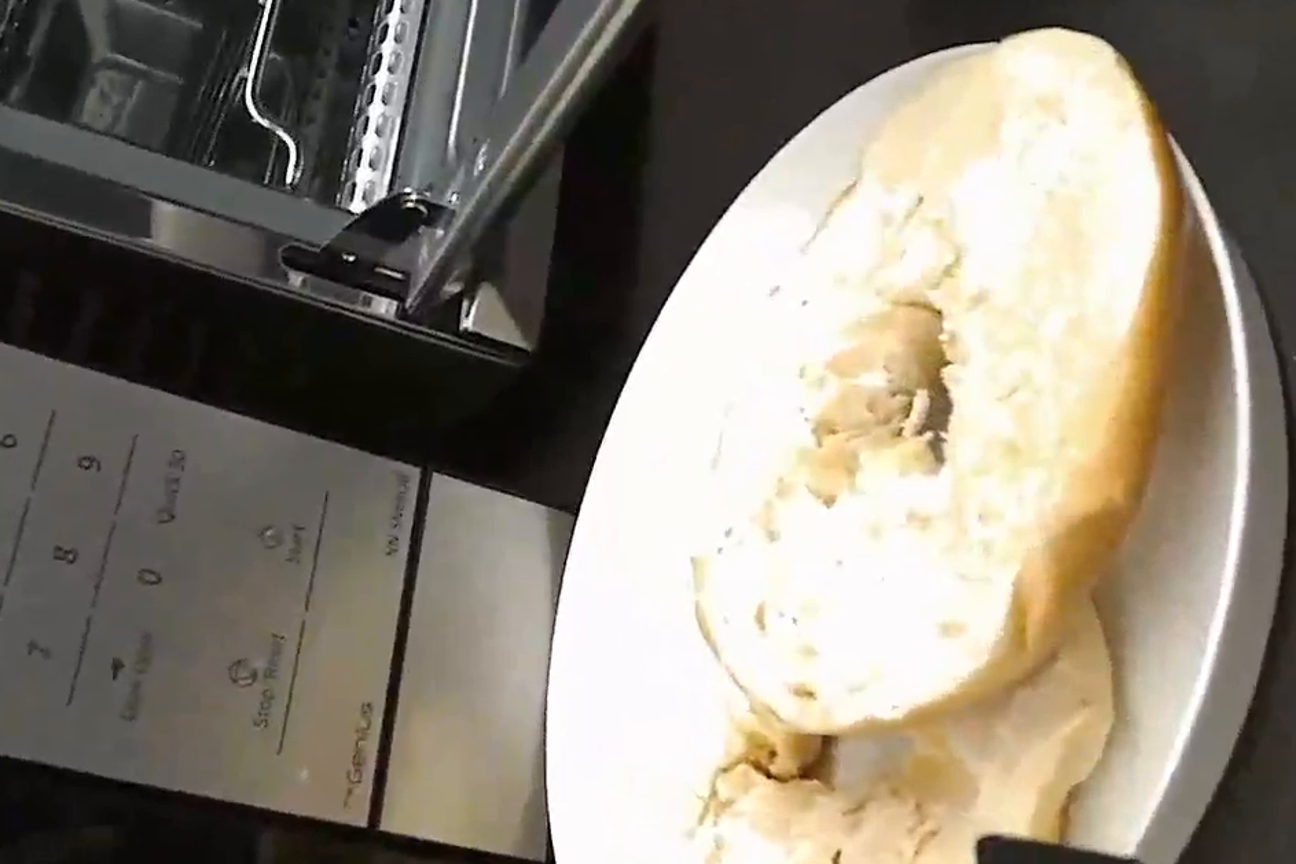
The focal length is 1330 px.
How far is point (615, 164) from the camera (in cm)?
41.1
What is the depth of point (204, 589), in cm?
27.9
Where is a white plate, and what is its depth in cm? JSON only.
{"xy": [1193, 577], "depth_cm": 15.9}
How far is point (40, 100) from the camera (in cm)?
33.1
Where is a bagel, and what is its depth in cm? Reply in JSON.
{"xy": [913, 304], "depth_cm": 20.2}
